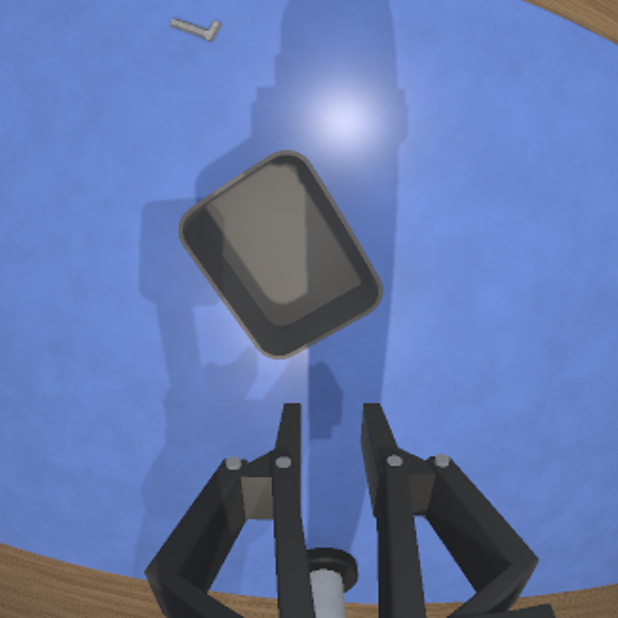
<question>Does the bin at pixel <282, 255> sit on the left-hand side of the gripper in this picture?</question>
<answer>yep</answer>
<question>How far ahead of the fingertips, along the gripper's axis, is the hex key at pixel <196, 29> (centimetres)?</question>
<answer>19.9 centimetres</answer>
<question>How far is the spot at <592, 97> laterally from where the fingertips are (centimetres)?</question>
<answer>right by 23.7 centimetres</answer>
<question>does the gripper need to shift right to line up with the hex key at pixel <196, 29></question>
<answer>nope</answer>
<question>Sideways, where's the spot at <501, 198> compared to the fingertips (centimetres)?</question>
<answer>right by 15.1 centimetres</answer>
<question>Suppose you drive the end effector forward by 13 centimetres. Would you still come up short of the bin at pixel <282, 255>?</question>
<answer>yep</answer>
